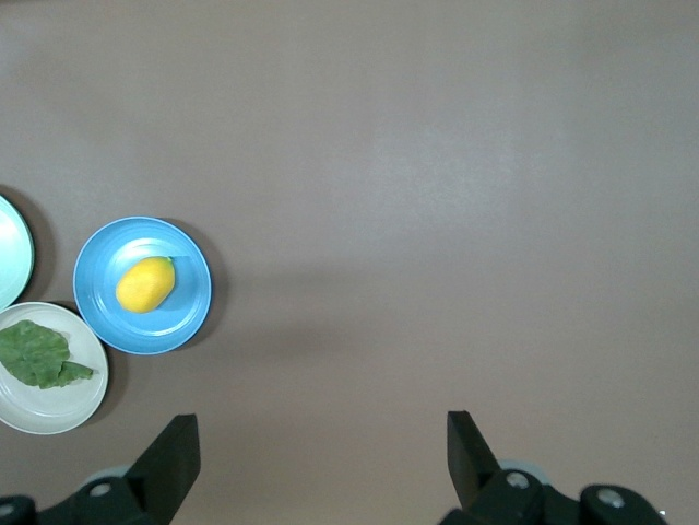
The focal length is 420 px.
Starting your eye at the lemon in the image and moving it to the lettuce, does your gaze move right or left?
Left.

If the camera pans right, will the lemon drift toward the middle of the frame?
No.

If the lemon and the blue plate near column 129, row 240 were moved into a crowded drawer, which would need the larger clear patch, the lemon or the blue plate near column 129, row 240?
The blue plate.

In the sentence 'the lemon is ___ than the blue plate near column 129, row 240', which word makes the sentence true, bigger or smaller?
Smaller.

